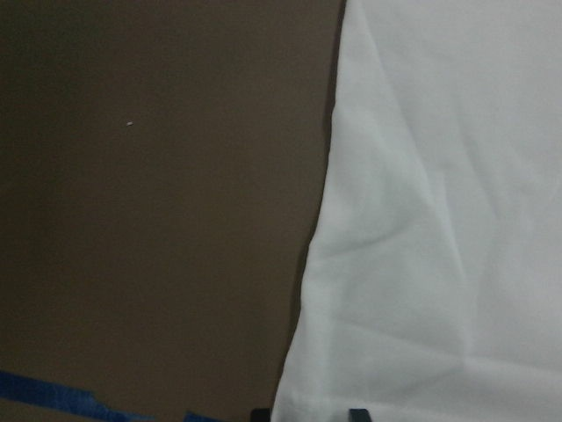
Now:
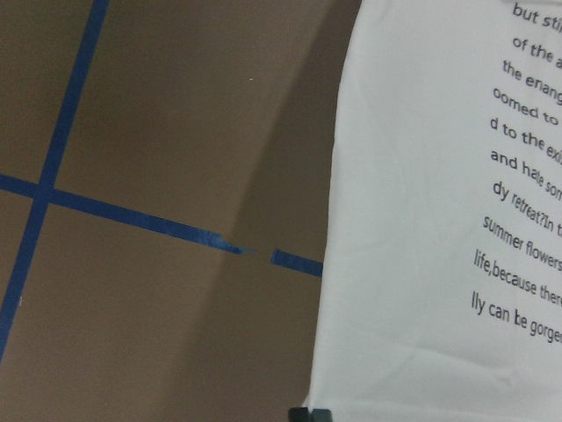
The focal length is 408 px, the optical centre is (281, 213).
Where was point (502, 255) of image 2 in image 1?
out of view
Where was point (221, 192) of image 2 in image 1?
[90, 319]
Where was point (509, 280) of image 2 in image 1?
out of view
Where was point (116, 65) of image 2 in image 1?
out of view
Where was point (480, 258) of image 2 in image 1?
out of view
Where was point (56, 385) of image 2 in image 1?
out of view
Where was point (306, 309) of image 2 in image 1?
out of view
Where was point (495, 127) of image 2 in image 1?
out of view
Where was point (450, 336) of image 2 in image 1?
out of view
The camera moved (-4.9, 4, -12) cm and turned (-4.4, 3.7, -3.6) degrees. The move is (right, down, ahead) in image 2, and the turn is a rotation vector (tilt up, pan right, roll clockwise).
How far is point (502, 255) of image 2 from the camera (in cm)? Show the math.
Match in image 1: out of view, so can't triangulate
Depth ≈ 25.2 cm
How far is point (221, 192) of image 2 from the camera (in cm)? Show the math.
Match in image 1: (90, 319)
Lens distortion: small
Corrected for the turn = (90, 319) rotated by (4.4, -3.7, 3.6) degrees = (55, 276)
Shift in x = 55 − 221 = -166 px
Pixels from centre = 55 − 281 = -226 px
Depth = (focal length × move right − pixels from centre × move ahead) / shift = (408 × (-4.9) − (-226) × (-12)) / (-166) = (-1999.2 − 2712) / (-166) = -4711.2 / (-166) = 28.4 cm
